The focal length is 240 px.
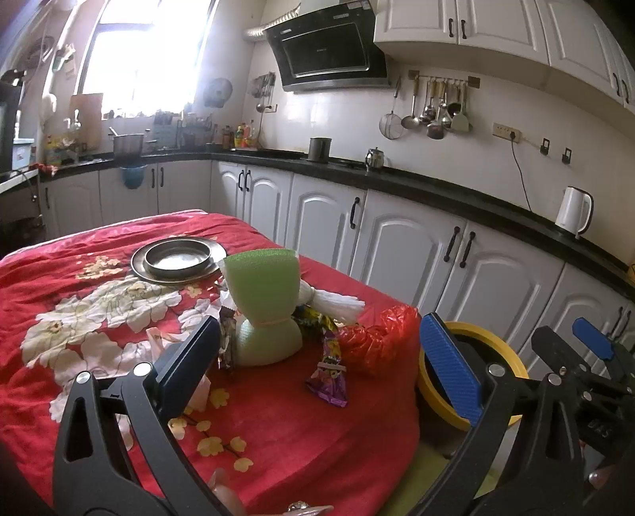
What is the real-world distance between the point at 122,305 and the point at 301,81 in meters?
1.805

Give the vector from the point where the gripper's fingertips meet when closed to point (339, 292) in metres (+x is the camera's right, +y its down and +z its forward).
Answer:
(0.039, 0.034, 0.289)

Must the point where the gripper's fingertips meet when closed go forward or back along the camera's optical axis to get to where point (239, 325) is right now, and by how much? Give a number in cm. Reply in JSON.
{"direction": "forward", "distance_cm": 11.4}

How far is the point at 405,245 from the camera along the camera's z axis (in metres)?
0.843

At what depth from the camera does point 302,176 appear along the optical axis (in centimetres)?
107.8

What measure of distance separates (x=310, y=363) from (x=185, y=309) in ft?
0.619

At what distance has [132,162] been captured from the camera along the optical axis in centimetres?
110.1

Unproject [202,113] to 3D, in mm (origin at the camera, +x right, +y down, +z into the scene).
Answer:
(-1025, -1236, 1744)

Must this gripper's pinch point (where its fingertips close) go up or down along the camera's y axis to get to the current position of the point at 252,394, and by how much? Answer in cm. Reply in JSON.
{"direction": "down", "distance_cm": 10.8}

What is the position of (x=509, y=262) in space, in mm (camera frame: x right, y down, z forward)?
(613, 33, 602)

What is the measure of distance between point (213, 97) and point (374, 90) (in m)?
1.453

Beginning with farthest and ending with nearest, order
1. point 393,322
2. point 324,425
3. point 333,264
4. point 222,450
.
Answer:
point 333,264 > point 393,322 > point 324,425 > point 222,450

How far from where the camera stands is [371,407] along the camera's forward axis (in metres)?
0.216

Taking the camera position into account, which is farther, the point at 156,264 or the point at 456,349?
the point at 156,264

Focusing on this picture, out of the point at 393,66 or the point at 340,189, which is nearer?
the point at 340,189

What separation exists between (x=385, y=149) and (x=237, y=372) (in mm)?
1424

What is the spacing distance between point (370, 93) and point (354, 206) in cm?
91.7

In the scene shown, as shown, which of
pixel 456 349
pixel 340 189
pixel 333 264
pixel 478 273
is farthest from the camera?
pixel 333 264

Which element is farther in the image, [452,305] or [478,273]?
[452,305]

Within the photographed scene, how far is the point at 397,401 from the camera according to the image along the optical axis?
0.779 feet

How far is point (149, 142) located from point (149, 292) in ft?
5.698

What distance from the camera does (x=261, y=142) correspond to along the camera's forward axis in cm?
200.6

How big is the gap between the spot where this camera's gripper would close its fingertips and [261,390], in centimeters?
14.9

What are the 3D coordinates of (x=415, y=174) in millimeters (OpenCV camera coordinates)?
(555, -440, 1257)

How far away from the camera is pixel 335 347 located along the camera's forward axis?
0.241 metres

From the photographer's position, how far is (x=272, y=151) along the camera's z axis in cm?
133.8

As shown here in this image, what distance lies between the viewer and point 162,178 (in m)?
1.298
